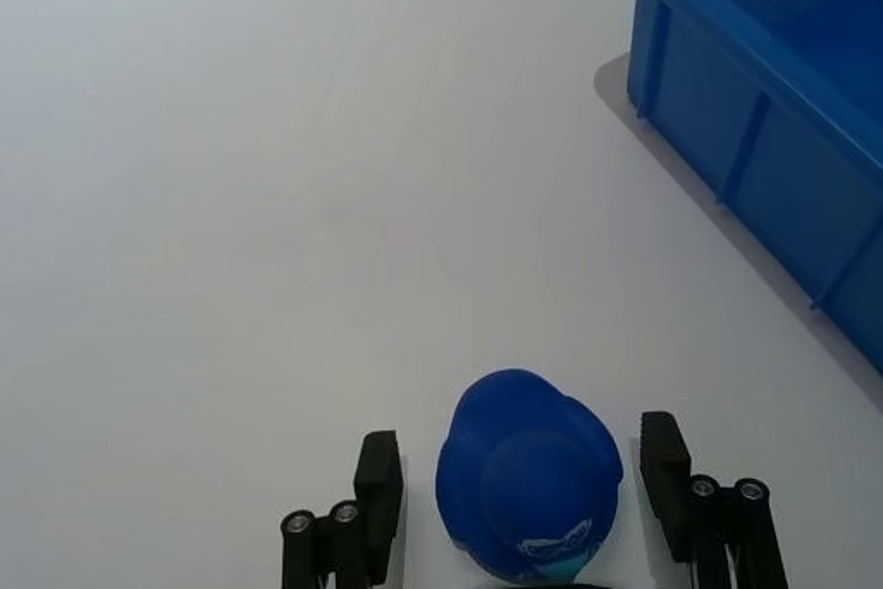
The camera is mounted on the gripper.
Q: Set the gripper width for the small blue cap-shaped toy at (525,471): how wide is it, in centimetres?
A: 4.6 centimetres wide.
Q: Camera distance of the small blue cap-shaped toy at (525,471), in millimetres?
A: It's about 150 millimetres away.
